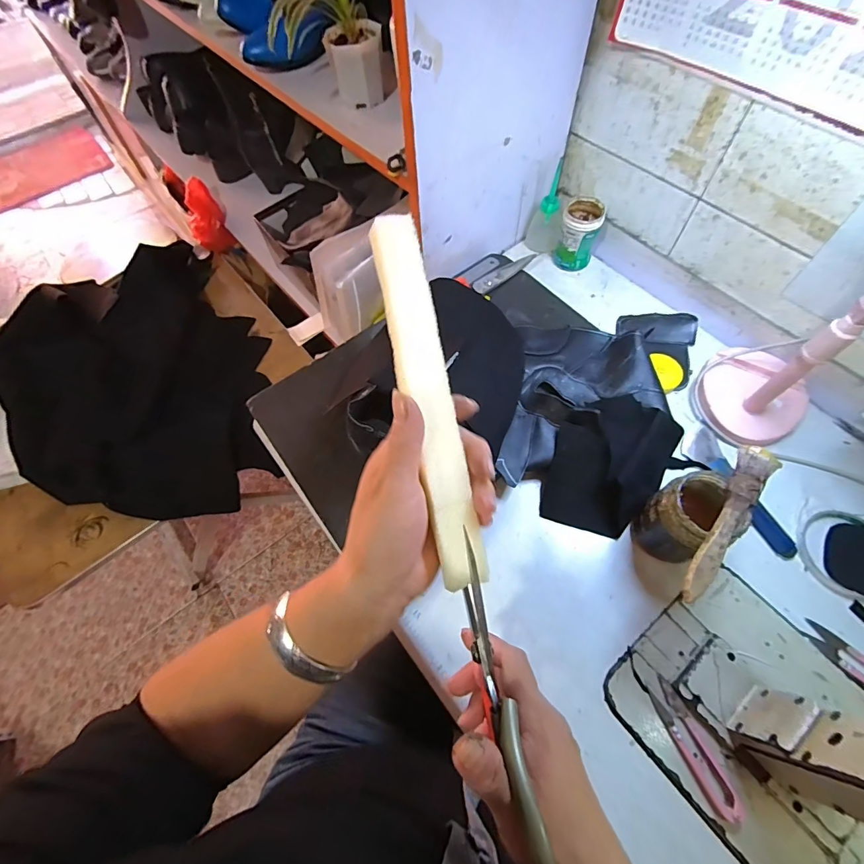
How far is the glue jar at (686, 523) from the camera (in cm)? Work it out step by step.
Edge pixels: (712, 471), (651, 556)
True size parallel to the image plane: about 9.7 cm
Apparent size = sqrt((712 - 651)^2 + (556 - 471)^2) = 105 px
Focal length: about 420 px
Depth = focal length * true size / apparent size = 420 * 9.7 / 105 = 38.8 cm
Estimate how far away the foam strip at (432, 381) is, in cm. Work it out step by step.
Edge pixels: (387, 215), (465, 587)
True size parallel to the image plane: about 22.3 cm
Apparent size = sqrt((465 - 387)^2 + (587 - 215)^2) = 380 px
Depth = focal length * true size / apparent size = 420 * 22.3 / 380 = 24.6 cm
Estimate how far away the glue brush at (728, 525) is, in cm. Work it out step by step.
Edge pixels: (766, 449), (681, 595)
True size parallel to the image plane: about 13.2 cm
Apparent size = sqrt((766 - 681)^2 + (595 - 449)^2) = 169 px
Depth = focal length * true size / apparent size = 420 * 13.2 / 169 = 32.8 cm
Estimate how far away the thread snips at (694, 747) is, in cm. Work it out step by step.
Edge pixels: (652, 685), (733, 826)
True size parallel to the image plane: about 13.3 cm
Apparent size = sqrt((733 - 652)^2 + (826 - 685)^2) = 163 px
Depth = focal length * true size / apparent size = 420 * 13.3 / 163 = 34.3 cm
